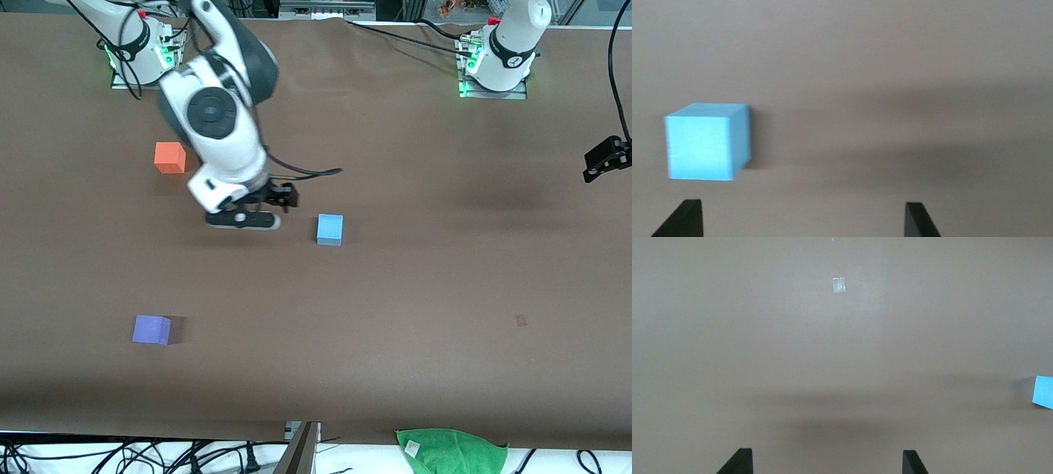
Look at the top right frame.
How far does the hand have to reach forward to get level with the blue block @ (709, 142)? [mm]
148 millimetres from the fingertips.
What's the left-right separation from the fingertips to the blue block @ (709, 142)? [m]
Best guess: 0.097 metres to the left.
